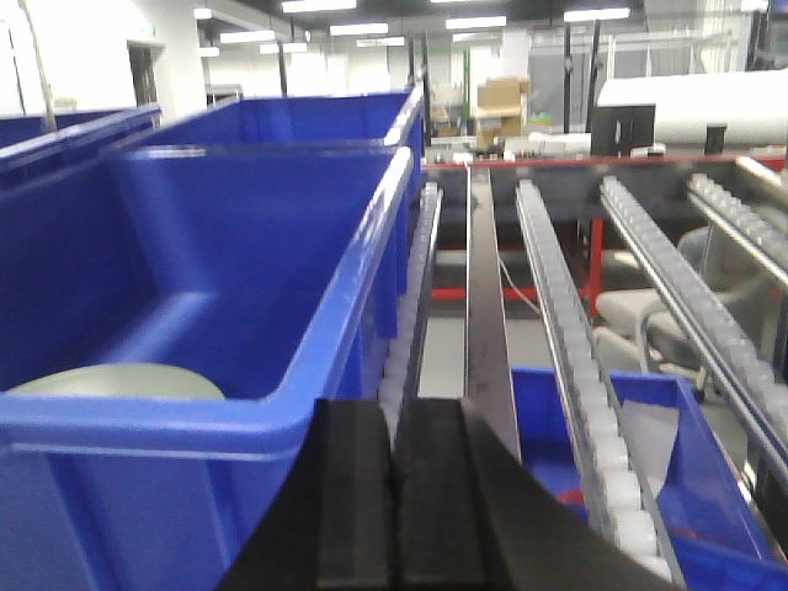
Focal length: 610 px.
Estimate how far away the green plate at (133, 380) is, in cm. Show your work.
Real size ≈ 14.1 cm
Opposite edges: (40, 378), (213, 382)
Size in pixels = sqrt((213 - 40)^2 + (382 - 378)^2) = 173 px
Depth = focal length * real size / size in pixels = 610 * 14.1 / 173 = 49.7 cm
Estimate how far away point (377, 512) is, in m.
0.09
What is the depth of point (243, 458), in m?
0.23
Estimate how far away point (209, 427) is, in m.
0.23
